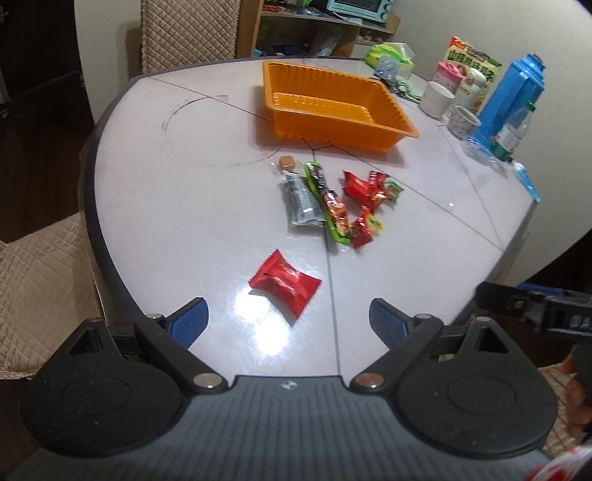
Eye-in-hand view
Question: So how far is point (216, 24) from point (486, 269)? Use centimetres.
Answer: around 130.1 centimetres

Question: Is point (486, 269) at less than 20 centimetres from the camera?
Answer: nope

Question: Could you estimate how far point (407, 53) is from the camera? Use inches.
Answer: around 27.1 inches

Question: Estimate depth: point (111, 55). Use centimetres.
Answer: around 93.7 centimetres

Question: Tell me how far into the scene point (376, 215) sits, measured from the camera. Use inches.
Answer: around 15.5 inches

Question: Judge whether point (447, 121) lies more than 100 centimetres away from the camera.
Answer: nope

